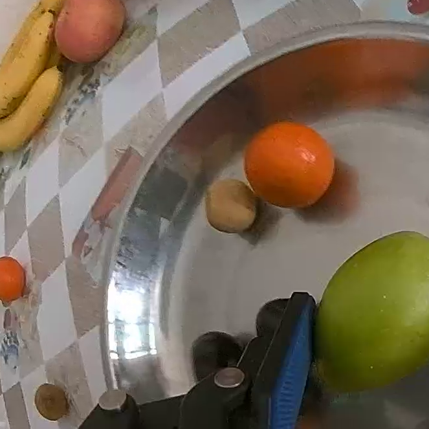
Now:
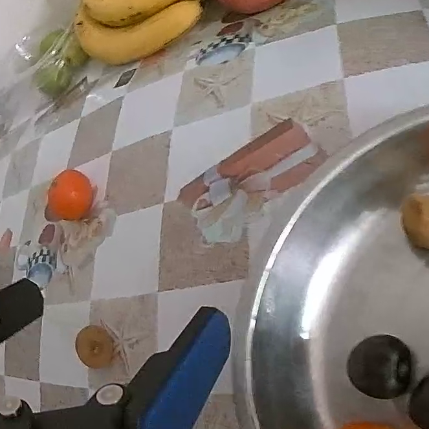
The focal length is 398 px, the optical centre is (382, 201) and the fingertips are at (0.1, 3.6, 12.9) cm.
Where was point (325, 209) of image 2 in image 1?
[144, 227]
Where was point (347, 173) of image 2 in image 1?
[149, 186]
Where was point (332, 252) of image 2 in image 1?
[167, 262]
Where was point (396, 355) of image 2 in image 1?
[216, 352]
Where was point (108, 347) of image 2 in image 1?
[59, 399]
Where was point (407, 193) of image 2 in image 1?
[215, 182]
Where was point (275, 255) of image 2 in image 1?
[111, 287]
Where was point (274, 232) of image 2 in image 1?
[108, 263]
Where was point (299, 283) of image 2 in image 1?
[142, 304]
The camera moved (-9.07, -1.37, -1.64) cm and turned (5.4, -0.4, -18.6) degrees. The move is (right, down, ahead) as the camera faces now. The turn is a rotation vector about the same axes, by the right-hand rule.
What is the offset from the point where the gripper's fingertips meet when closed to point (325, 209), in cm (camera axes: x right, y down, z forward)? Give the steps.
Same point in image 1: (144, 227)
Lens distortion: too large to triangulate
Estimated depth ≈ 18.9 cm
Right of the camera = (x - centre x) * depth / focal length = (325 - 382) * 18.9 / 398 = -2.7 cm
Down from the camera = (y - centre y) * depth / focal length = (209 - 201) * 18.9 / 398 = 0.4 cm
Offset = (right, down, depth) - fingertips = (-2.7, 0.4, 18.9) - (0.1, 3.6, 12.9) = (-2.8, -3.2, 6.0) cm
Between the fingers? no
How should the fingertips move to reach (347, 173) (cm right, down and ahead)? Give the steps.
Same point in image 1: (149, 186)
Lens distortion: too large to triangulate
Estimated depth ≈ 19.0 cm
Right of the camera = (x - centre x) * depth / focal length = (347 - 382) * 19.0 / 398 = -1.7 cm
Down from the camera = (y - centre y) * depth / focal length = (173 - 201) * 19.0 / 398 = -1.3 cm
Offset = (right, down, depth) - fingertips = (-1.7, -1.3, 19.0) - (0.1, 3.6, 12.9) = (-1.8, -4.9, 6.1) cm
Between the fingers? no
